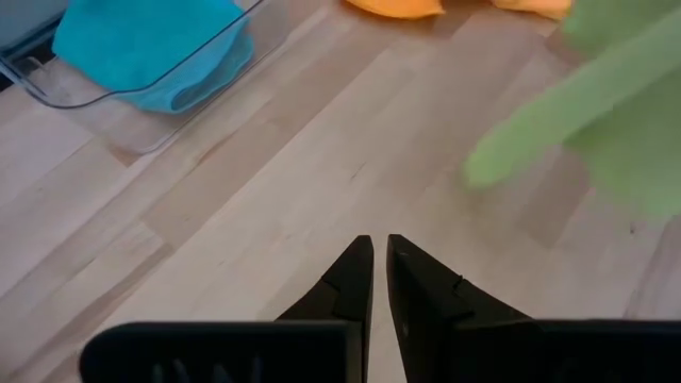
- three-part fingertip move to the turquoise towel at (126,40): 230 millimeters left / 84 millimeters up / 278 millimeters forward
